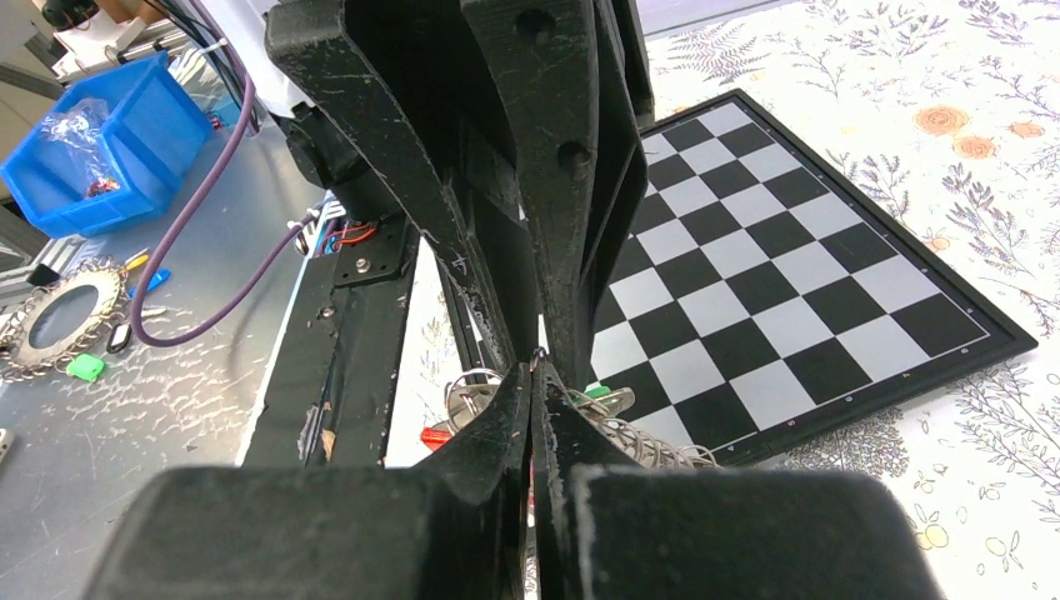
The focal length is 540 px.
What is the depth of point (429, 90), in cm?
13.0
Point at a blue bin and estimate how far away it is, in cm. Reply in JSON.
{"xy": [99, 138], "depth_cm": 63.0}
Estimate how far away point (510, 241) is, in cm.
16.0
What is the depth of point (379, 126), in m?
0.126
